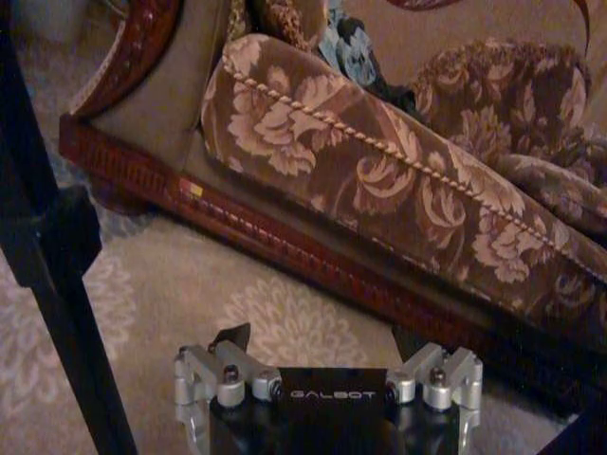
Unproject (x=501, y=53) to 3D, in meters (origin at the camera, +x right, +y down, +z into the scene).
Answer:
(0.793, -0.545, 1.255)

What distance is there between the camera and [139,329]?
0.63 m

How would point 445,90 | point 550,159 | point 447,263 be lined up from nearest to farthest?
point 447,263, point 445,90, point 550,159

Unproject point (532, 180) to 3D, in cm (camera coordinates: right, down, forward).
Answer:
(73.6, -12.3, 100.2)

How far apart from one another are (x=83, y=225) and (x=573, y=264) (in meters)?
1.04

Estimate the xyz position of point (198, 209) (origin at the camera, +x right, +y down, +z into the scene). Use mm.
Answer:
(-277, -41, 778)

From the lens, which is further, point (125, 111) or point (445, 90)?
point (445, 90)

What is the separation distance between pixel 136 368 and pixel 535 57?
161.6 cm

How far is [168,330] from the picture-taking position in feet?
2.16

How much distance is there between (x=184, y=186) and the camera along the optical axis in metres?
0.75

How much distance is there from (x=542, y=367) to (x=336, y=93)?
3.297 ft

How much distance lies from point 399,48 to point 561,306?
3.248ft

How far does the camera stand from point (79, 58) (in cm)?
117.7

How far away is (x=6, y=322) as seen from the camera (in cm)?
52.5

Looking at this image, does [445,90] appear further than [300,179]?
Yes

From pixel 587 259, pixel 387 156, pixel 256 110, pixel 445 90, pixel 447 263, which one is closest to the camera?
pixel 256 110

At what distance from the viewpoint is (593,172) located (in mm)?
1209

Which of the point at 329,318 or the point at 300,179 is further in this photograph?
the point at 329,318

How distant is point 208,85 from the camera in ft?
2.11

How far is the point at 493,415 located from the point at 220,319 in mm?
885

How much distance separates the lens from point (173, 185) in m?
0.75

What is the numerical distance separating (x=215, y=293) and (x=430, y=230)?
53.9 cm

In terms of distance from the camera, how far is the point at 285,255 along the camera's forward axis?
83.4 cm
